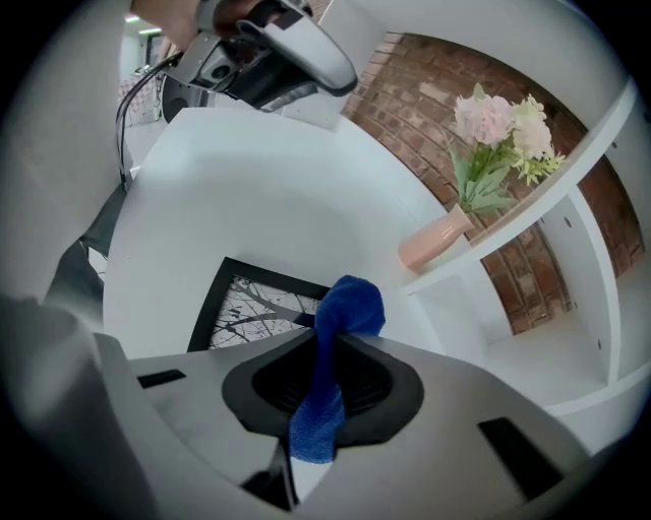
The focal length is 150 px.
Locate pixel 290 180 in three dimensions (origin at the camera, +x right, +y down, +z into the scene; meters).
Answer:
(-0.063, -0.137, 0.253)

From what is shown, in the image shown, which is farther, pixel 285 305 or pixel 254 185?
pixel 254 185

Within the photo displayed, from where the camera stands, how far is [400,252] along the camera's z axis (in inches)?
10.67

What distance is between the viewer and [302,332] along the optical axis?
0.099 meters

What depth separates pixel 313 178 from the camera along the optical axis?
0.939ft

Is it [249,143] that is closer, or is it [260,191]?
[260,191]

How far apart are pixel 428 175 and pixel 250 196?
1.645 ft

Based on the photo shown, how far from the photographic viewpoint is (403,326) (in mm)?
191

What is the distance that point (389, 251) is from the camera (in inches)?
10.34

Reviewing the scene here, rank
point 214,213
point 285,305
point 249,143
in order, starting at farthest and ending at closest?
point 249,143
point 214,213
point 285,305

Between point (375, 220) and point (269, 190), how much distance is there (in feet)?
0.673

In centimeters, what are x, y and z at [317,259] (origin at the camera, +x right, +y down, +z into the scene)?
(-1.0, 0.3, 18.9)

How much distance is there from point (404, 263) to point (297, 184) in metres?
0.239

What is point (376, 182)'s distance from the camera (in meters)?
0.419

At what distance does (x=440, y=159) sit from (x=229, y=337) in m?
0.606

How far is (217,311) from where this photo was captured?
110 mm

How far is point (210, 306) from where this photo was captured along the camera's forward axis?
0.109 meters

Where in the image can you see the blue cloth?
(349,304)
